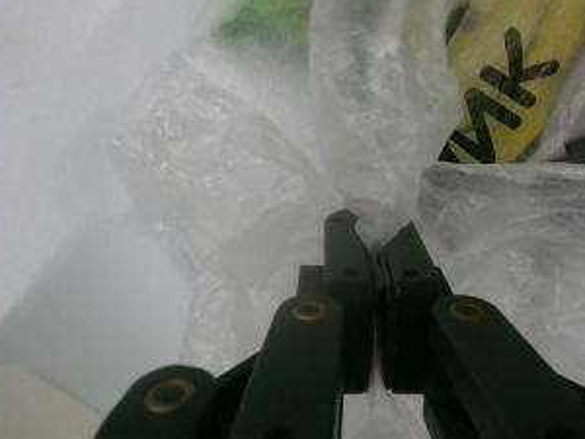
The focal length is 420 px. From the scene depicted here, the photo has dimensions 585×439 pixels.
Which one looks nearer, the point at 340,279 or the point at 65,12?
the point at 340,279

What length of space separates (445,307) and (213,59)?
0.562 feet

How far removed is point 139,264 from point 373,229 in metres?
0.113

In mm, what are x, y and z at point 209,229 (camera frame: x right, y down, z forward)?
(-34, 4, 181)

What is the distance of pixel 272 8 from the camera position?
0.684ft

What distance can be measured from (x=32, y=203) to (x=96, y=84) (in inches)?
2.26

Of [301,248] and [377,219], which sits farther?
[301,248]

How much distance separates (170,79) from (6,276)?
10.4cm

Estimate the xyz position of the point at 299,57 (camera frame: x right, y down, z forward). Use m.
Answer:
(0.004, -0.080, 0.207)

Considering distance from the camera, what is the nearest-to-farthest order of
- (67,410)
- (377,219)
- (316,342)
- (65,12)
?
(316,342) → (377,219) → (67,410) → (65,12)

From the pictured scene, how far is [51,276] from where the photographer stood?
16.9 centimetres

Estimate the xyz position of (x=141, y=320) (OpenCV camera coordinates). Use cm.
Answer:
(-5.9, 4.0, 17.1)

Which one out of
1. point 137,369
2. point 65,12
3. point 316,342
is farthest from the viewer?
point 65,12

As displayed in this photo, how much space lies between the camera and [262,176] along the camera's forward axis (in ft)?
0.600

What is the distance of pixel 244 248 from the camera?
178 millimetres

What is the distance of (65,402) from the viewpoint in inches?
5.79

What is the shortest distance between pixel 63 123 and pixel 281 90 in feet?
0.313

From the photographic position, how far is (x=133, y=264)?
175mm

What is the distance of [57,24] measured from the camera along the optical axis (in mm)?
192

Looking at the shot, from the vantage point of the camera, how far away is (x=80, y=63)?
19.0 cm

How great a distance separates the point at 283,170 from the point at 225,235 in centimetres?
3.7

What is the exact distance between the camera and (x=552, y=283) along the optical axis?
183mm

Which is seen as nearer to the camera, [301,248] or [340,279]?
[340,279]
